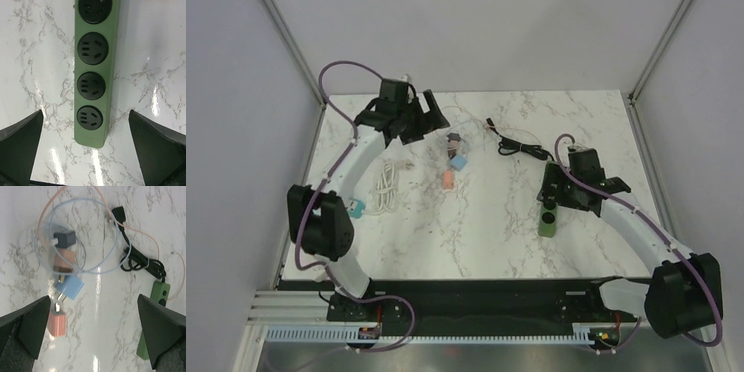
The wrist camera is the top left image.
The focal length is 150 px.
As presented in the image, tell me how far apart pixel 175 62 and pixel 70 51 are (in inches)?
5.33

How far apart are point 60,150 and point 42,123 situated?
15.4 centimetres

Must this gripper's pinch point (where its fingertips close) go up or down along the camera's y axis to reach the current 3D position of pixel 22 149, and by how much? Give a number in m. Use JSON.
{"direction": "down", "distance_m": 0.017}

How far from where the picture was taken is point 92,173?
27.4cm

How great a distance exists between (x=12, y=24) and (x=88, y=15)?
5.23 inches

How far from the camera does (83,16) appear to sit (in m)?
0.165

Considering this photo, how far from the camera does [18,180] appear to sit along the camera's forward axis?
95 mm

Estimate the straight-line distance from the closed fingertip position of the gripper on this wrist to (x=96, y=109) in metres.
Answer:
0.049

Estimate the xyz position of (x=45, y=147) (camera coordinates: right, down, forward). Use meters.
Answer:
(-0.091, 0.105, 0.285)

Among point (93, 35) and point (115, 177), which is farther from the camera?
point (115, 177)

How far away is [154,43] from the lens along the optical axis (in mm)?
184

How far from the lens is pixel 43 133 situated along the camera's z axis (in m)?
0.275

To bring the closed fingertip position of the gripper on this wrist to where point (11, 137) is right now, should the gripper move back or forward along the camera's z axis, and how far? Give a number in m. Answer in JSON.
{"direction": "back", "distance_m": 0.063}

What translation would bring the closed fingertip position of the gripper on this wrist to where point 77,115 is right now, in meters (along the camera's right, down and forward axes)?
(-0.015, 0.010, 0.060)

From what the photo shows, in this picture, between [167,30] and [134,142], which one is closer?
[134,142]

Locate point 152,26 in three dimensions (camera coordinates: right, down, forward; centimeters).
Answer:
(7.0, -7.8, 17.9)

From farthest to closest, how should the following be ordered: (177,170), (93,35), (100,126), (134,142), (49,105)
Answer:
(49,105) → (100,126) → (93,35) → (134,142) → (177,170)

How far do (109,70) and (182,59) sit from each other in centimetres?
8.8

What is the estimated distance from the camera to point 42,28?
0.214m

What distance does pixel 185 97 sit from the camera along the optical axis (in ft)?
0.636

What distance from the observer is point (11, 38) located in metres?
0.231

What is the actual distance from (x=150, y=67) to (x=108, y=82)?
5.8 cm

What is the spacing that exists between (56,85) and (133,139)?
0.146 m

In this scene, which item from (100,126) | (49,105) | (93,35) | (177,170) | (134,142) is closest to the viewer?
(177,170)

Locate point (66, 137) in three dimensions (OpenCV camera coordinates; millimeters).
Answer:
(-46, 77, 263)

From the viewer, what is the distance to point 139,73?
19.9cm
